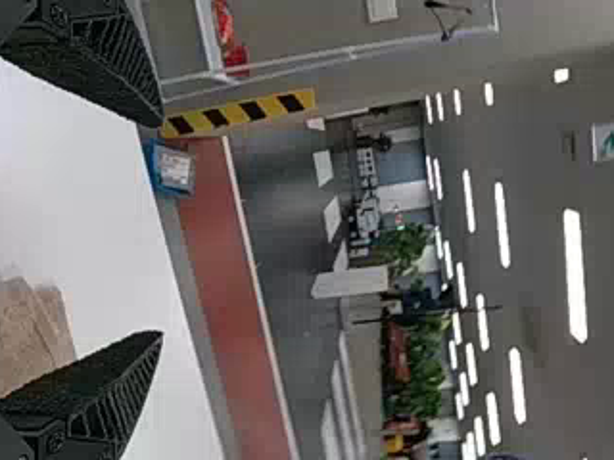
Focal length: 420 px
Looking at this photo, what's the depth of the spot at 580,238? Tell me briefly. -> About 11.7 ft from the camera.
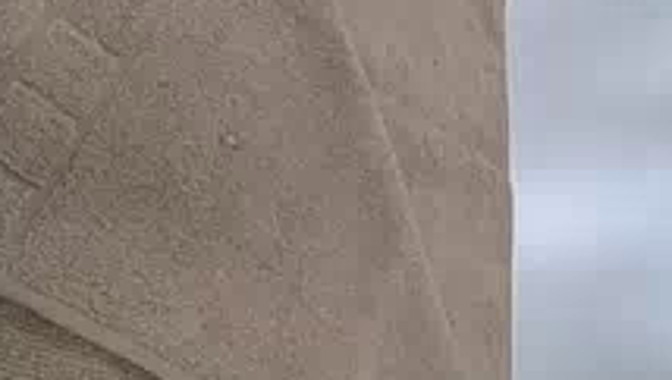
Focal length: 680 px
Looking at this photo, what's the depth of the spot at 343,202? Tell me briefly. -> About 1.0 ft from the camera.
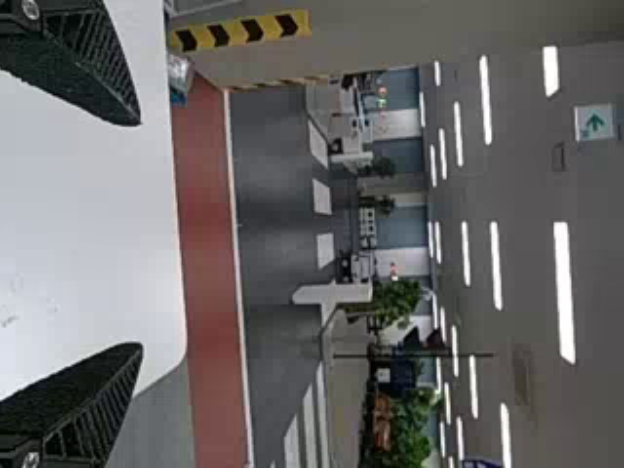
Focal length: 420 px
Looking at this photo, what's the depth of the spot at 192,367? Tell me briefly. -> About 7.9 ft from the camera.
